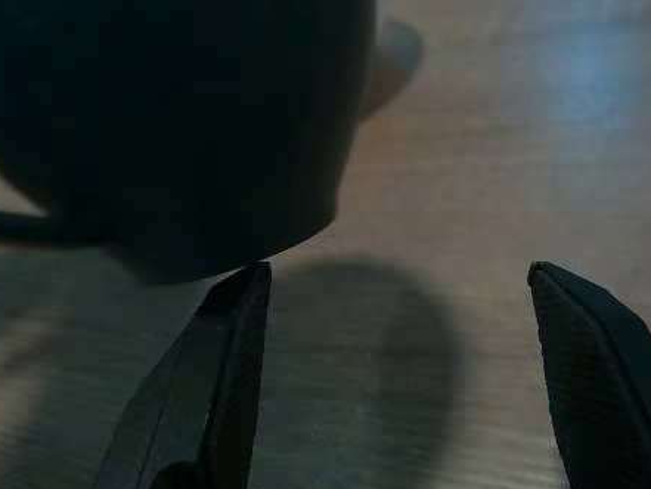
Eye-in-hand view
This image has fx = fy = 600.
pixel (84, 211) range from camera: 9.6 centimeters
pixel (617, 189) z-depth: 18.5 centimeters
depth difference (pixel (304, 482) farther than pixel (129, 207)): 5.9 centimeters
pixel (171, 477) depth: 6.9 centimeters
